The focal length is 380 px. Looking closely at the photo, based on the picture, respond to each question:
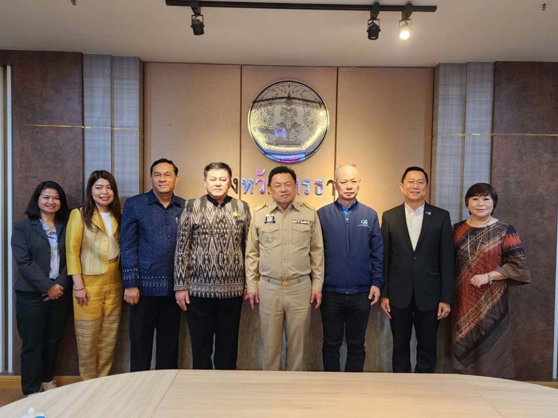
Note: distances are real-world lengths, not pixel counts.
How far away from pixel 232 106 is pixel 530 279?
9.74ft

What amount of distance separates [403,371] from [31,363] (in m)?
2.99

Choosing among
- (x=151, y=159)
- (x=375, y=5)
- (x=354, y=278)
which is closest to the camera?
(x=375, y=5)

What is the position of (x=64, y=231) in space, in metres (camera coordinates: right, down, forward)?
(-1.76, 0.18, 3.09)

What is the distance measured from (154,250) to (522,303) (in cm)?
322

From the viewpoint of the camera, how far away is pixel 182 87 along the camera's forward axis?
138 inches

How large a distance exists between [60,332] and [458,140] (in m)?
3.83

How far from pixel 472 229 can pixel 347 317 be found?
4.03 ft

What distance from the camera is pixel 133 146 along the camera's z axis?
3.40 meters

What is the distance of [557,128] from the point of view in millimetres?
3357

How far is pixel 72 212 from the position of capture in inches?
119

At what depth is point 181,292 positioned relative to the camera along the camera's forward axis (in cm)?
290

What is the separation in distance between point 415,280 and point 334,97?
1.79m

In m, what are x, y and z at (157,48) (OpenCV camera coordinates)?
(-1.02, -1.36, 3.19)

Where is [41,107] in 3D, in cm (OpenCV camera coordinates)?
(-207, -88, 329)

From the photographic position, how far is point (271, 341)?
290 centimetres

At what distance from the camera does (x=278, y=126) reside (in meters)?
3.49

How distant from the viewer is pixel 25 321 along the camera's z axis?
118 inches

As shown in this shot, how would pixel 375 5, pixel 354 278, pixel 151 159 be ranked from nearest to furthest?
pixel 375 5
pixel 354 278
pixel 151 159

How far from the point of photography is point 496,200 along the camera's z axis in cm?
300

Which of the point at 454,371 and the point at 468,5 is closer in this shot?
the point at 468,5

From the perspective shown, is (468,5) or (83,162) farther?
(83,162)
